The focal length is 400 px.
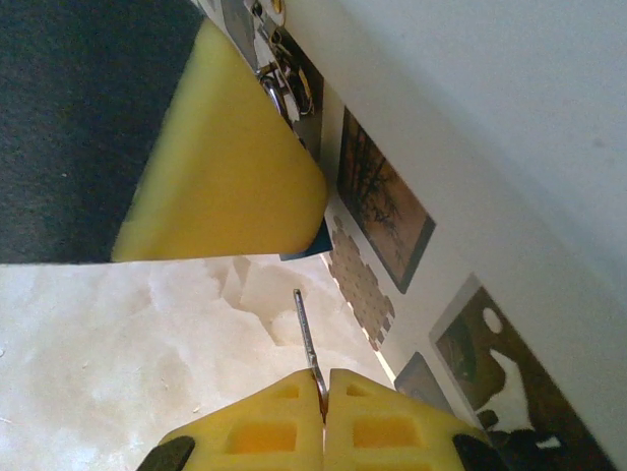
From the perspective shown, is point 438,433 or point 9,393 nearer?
point 438,433

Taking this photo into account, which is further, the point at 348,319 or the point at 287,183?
the point at 348,319

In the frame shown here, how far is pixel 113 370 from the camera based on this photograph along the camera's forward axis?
169mm

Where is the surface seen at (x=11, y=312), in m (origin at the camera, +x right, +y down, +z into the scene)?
(-0.147, 0.038, 0.194)

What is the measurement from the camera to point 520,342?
4.6cm

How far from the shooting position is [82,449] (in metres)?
0.16

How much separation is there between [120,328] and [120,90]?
0.502 ft

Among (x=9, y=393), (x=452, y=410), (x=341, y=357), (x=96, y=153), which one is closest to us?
(x=96, y=153)

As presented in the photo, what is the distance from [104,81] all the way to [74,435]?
16.5 centimetres

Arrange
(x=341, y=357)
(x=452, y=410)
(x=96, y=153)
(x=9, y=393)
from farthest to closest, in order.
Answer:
(x=9, y=393) → (x=341, y=357) → (x=452, y=410) → (x=96, y=153)

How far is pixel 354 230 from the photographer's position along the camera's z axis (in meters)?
0.09

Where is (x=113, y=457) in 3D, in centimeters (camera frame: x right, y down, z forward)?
(-7.8, 8.6, 15.3)

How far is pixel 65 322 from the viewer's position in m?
0.18

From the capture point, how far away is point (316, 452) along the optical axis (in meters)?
0.06

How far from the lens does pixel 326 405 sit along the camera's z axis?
0.243 ft

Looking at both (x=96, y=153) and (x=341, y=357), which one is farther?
(x=341, y=357)

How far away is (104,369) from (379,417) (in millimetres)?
145

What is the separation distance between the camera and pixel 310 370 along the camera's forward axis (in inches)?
3.53

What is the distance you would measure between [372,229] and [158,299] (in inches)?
5.21

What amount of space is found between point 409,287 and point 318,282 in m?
0.10

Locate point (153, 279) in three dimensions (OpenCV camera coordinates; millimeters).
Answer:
(-74, 20, 186)

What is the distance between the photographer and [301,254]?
84 millimetres
